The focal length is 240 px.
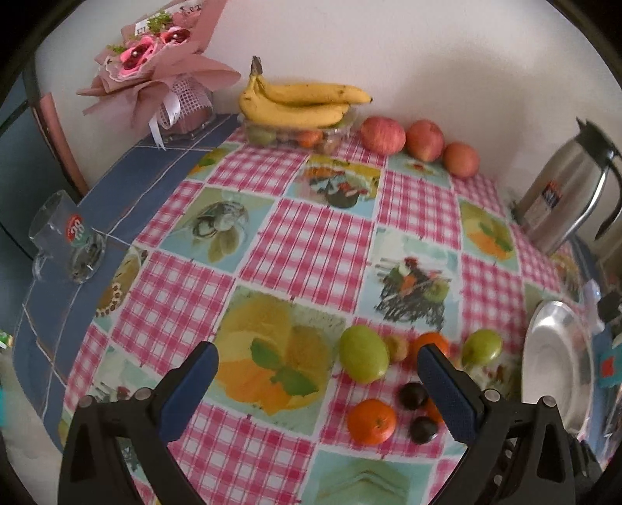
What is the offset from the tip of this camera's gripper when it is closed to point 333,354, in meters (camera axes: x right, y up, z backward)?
(0.016, -0.039, -0.076)

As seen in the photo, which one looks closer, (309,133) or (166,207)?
(166,207)

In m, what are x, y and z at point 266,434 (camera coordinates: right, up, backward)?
(-0.041, -0.136, -0.166)

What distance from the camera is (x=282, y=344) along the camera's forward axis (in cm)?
20.9

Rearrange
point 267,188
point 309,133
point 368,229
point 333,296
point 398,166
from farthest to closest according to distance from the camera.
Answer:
point 398,166, point 309,133, point 267,188, point 368,229, point 333,296

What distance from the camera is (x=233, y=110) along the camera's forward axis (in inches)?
17.17

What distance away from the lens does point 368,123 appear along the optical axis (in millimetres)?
332

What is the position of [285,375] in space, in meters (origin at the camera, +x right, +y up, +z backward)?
(-0.027, -0.090, -0.195)

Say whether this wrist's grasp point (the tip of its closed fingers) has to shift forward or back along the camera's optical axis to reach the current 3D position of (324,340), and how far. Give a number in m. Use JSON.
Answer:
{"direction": "forward", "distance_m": 0.083}

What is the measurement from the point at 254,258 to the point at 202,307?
7.6 cm

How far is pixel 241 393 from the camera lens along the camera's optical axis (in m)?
0.183

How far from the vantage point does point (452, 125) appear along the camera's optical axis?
335 millimetres

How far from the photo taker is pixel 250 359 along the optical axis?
0.656ft

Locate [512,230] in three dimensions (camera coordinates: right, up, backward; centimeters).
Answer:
(34.3, 7.5, -30.7)

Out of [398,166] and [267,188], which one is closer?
[267,188]

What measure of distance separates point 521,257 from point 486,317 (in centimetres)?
15.5

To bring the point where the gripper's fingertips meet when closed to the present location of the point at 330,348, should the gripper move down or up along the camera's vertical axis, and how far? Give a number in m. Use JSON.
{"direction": "down", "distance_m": 0.033}

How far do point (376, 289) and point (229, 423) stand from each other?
193 millimetres

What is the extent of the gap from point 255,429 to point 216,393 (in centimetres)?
4.7

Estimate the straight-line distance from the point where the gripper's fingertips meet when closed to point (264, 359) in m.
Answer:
0.094

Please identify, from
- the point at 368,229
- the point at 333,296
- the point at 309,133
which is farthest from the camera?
the point at 309,133

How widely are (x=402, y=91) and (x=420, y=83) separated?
37 millimetres

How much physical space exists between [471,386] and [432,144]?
403 millimetres

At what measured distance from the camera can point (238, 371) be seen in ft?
0.634

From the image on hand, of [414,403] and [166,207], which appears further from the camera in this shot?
[166,207]

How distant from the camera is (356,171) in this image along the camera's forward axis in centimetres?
33.2

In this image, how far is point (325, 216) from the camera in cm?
28.5
